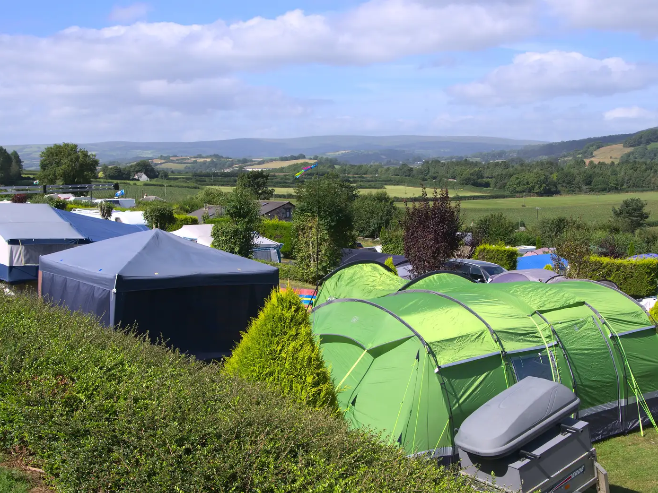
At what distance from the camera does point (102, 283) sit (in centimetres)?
831

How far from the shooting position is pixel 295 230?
24520 mm

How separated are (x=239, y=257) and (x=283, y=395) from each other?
191 inches

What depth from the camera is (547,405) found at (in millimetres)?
5276

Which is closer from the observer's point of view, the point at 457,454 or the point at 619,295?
the point at 457,454

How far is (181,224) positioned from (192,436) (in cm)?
3191

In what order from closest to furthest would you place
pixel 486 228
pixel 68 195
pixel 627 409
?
pixel 627 409 < pixel 486 228 < pixel 68 195

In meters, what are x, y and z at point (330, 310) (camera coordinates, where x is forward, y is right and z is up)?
(8.42, 0.02, -0.92)

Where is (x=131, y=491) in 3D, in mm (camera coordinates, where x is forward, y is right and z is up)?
(3576, -1206, -1501)

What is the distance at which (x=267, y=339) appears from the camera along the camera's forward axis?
5.69 m

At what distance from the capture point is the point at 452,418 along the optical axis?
6.84 m

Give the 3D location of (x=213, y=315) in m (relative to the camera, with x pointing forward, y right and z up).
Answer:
(9.04, -1.78, -1.07)

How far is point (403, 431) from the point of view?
6.72m

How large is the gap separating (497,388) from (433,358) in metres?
1.04

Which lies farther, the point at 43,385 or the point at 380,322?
the point at 380,322

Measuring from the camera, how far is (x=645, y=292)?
2208cm

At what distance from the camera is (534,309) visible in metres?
8.27

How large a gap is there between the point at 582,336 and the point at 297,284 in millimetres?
14211

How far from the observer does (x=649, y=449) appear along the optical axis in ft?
26.1

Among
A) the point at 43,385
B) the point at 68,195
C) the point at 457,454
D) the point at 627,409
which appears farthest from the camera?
the point at 68,195

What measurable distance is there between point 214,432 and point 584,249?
48.7 ft

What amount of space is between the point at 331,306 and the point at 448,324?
182 centimetres
